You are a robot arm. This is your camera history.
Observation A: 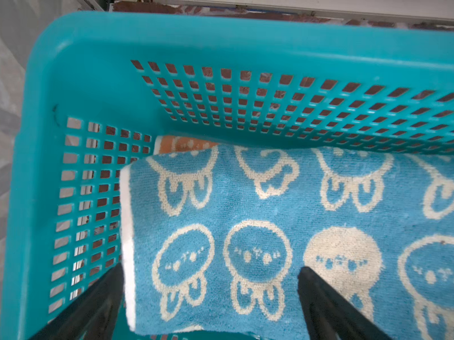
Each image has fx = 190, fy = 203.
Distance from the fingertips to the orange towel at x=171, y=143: 4.5 in.
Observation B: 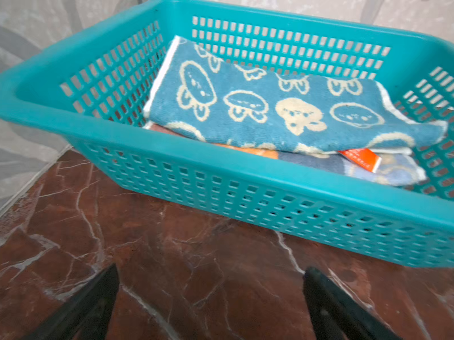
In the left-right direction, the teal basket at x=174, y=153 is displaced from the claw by 0.6 in left.
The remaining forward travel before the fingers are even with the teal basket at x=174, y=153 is 0.6 in.
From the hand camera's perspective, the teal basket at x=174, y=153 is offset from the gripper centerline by 2.2 in up.
